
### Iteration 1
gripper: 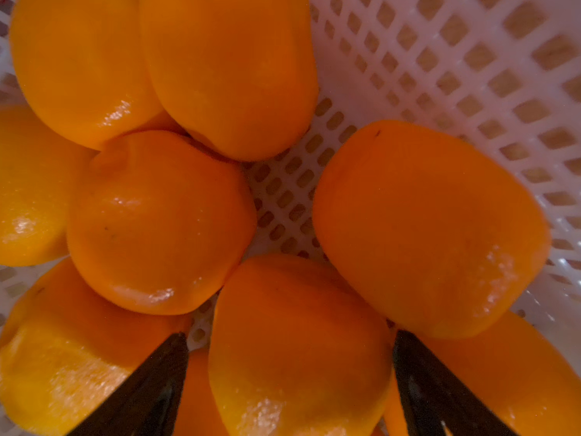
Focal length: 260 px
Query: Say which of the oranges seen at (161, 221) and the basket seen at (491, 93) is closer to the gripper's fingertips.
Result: The oranges.

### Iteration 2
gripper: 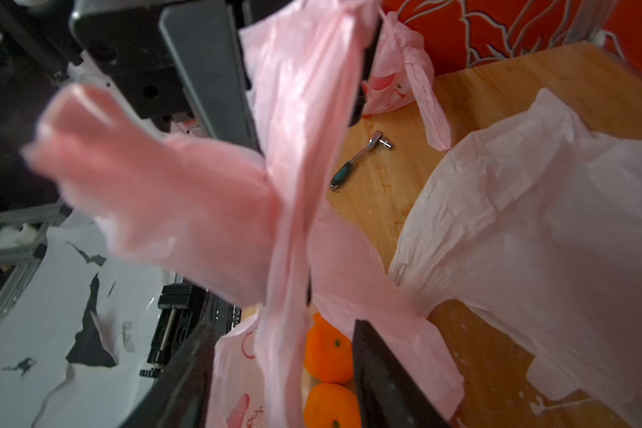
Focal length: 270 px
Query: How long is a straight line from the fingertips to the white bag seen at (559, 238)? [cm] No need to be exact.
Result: 45cm.
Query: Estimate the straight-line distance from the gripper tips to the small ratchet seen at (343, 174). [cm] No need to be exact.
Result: 44cm.

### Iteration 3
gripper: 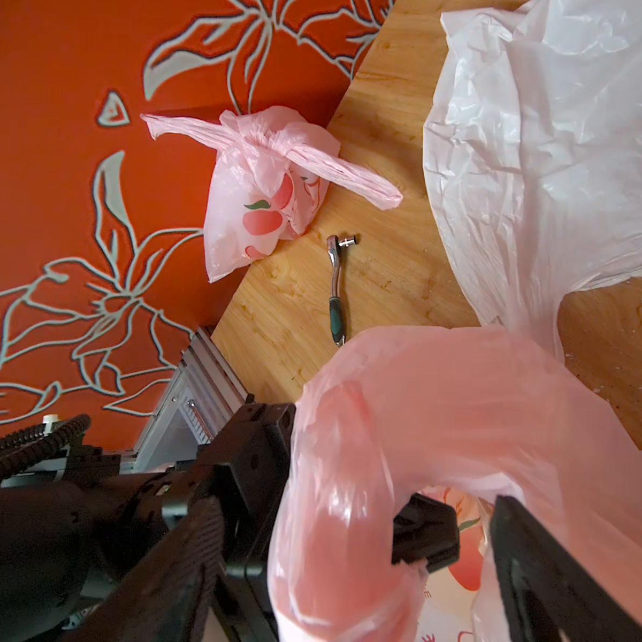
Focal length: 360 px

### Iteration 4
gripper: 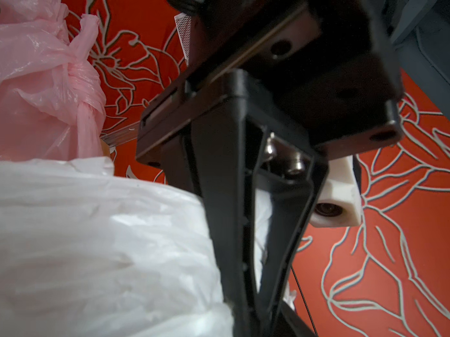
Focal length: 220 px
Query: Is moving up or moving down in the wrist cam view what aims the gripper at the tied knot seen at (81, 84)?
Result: Up.

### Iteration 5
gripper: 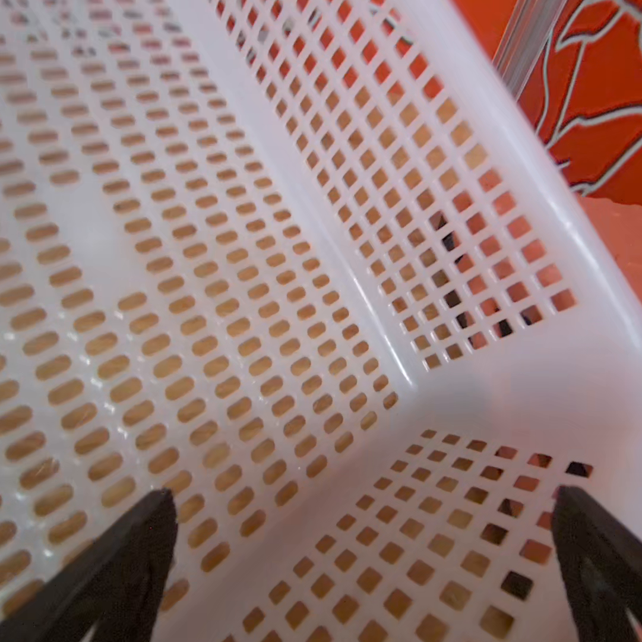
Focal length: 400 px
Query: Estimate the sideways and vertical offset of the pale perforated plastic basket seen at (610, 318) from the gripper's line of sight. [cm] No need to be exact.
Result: Right: 9cm; up: 1cm.
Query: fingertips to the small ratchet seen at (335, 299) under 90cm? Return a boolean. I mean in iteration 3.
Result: True
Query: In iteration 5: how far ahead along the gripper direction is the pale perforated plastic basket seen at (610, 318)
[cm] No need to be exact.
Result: 6cm.
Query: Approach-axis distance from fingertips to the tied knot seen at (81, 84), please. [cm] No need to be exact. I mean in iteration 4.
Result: 22cm.
